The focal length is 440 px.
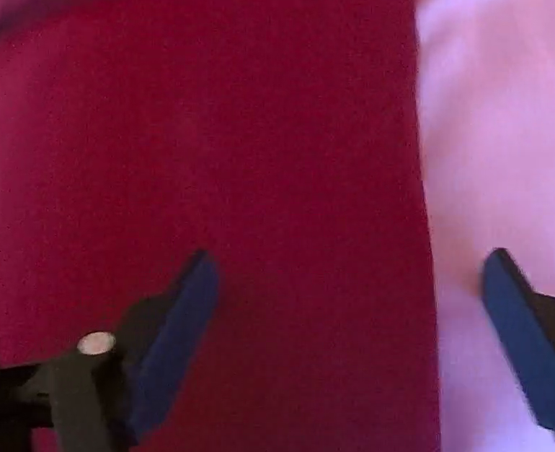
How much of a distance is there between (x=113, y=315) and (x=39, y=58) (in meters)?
0.178

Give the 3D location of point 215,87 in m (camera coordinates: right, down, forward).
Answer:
(-0.027, -0.056, 0.177)

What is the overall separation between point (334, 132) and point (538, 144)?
0.244 ft

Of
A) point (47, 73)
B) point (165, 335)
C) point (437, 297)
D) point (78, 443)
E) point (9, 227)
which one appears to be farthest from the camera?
point (47, 73)

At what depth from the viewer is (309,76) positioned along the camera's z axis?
16.6cm

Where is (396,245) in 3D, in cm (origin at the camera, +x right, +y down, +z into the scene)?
(3.7, 0.7, 13.4)

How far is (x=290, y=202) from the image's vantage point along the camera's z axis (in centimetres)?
14.9

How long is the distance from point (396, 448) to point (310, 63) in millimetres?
142

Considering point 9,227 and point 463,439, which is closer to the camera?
point 463,439

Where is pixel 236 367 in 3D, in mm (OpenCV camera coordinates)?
(-14, 44, 133)

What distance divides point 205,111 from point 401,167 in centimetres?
8.2

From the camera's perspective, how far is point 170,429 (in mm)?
130

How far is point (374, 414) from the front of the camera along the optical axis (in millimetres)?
116

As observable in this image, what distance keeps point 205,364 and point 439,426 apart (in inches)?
2.84

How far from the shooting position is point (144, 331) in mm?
91

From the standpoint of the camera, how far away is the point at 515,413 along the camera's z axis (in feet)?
0.348

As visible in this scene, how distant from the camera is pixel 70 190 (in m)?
0.181

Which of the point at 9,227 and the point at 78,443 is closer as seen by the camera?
the point at 78,443

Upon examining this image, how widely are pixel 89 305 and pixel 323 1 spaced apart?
16.3 cm

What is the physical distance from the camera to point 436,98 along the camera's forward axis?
6.09 inches

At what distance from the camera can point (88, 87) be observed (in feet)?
0.674

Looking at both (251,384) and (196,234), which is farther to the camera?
(196,234)

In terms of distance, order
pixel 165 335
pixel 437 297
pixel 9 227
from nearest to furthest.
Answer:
1. pixel 165 335
2. pixel 437 297
3. pixel 9 227
